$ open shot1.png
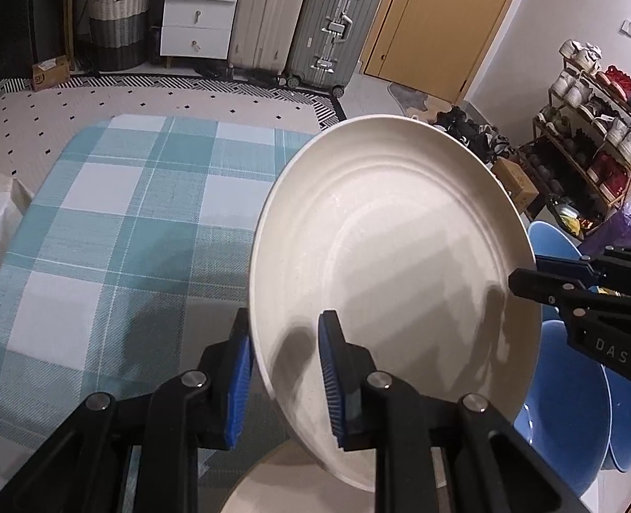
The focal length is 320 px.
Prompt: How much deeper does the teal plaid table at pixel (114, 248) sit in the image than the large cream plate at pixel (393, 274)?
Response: about 5.6 in

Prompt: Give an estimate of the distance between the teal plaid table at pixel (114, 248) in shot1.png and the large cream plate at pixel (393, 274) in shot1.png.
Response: about 11.9 in

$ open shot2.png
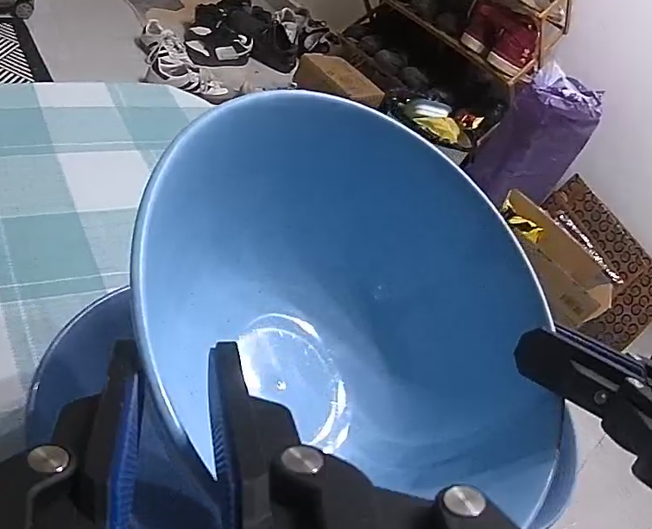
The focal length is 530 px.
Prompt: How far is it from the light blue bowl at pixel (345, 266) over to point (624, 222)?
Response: about 86.3 in

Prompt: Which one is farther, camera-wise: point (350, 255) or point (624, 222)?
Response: point (624, 222)

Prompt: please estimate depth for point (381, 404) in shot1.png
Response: about 2.8 in

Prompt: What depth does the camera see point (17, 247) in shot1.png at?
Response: about 10.0 in

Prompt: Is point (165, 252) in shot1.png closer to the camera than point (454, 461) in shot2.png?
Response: no

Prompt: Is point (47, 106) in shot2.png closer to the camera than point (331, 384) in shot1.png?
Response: no

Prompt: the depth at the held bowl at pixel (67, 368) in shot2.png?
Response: about 8.2 in

